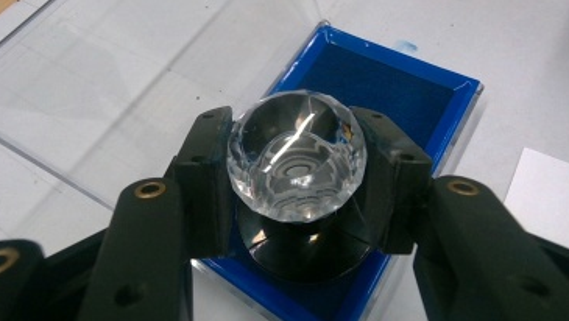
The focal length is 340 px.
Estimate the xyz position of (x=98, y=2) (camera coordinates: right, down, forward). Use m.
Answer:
(-0.131, -0.112, 0.233)

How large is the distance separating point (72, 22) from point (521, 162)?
28.0cm

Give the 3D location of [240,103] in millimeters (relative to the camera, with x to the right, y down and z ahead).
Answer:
(-24, -31, 184)

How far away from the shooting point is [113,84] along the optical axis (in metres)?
0.20

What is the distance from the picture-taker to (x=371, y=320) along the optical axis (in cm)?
13.3

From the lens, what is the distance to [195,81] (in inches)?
7.62

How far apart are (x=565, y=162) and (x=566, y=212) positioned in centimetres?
2.4

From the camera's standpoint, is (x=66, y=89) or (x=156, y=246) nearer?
(x=156, y=246)

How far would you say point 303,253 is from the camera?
4.15 inches

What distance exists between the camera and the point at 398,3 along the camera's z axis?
204mm

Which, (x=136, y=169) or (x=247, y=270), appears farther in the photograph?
(x=136, y=169)

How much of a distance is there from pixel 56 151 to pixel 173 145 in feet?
0.22

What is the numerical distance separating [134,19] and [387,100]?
0.570 ft

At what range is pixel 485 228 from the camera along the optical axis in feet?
0.21

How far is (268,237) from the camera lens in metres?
0.11

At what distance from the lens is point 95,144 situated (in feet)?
0.60
